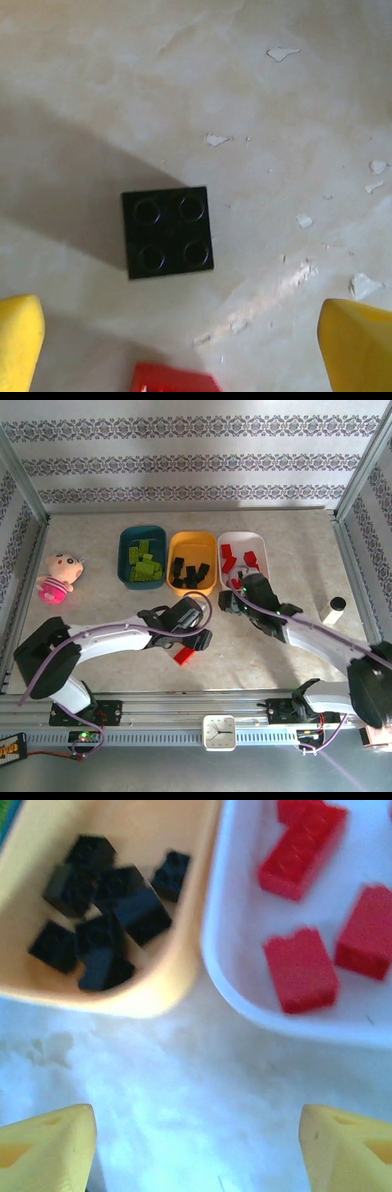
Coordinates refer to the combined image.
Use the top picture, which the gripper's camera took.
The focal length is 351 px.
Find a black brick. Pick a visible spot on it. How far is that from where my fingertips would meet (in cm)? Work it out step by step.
Where the fingertips would meet: pixel (181, 315), depth ≈ 9.4 cm
Black brick: pixel (167, 231), depth ≈ 12.5 cm
Ahead = object depth − fingertip depth = 12.5 − 9.4 = 3.1 cm
Right of the fingertips ≈ -0.5 cm
Down from the fingertips ≈ -1.9 cm
Total distance = √(ahead² + right² + down²) = √(3.1² + (-0.5)² + (-1.9)²) = 3.7 cm
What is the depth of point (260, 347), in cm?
15.0
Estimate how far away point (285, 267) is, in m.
0.155
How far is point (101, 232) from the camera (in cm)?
14.1
